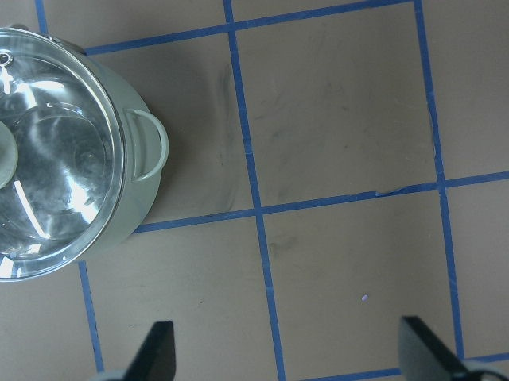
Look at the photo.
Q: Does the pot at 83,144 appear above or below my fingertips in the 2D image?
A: Above.
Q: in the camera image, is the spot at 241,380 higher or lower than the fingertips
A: Lower.
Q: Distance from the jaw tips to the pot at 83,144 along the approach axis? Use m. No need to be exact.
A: 0.28 meters.
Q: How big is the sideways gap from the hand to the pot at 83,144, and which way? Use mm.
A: Left by 215 millimeters.
